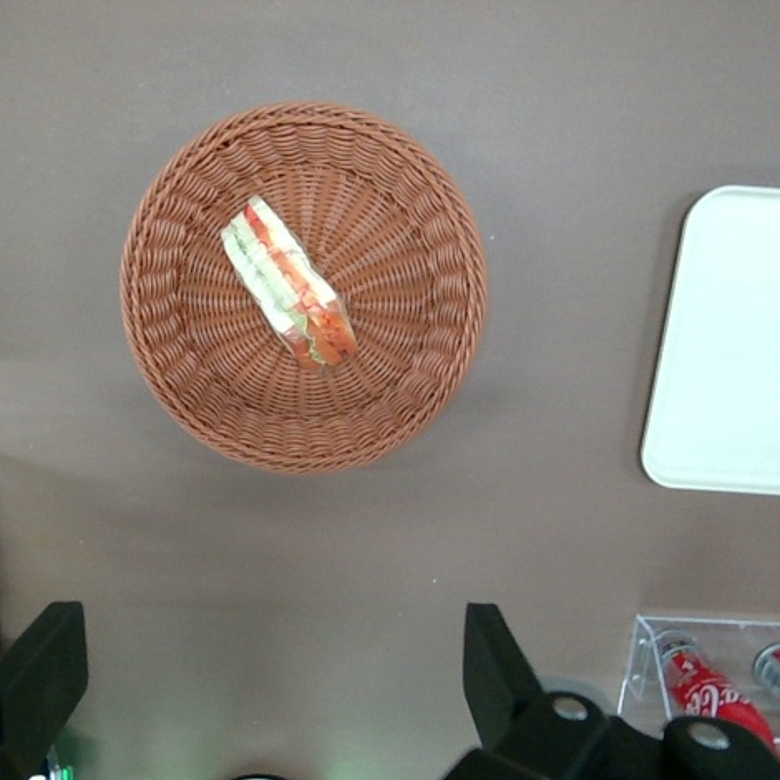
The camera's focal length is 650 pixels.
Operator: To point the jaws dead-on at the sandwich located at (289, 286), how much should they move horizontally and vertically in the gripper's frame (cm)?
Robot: 1.4 cm left and 8.8 cm up
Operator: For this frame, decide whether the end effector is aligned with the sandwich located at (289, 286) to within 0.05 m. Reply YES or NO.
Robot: NO
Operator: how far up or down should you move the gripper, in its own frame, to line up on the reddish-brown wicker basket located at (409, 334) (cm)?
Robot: 4.8 cm up
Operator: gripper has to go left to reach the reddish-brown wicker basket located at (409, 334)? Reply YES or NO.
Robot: NO
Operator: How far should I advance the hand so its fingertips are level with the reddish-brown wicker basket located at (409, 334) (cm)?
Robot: 41.3 cm
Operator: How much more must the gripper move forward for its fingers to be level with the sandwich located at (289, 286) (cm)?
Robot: 31.3 cm
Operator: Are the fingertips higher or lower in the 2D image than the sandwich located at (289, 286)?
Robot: lower
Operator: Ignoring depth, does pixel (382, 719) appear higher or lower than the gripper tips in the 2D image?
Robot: lower
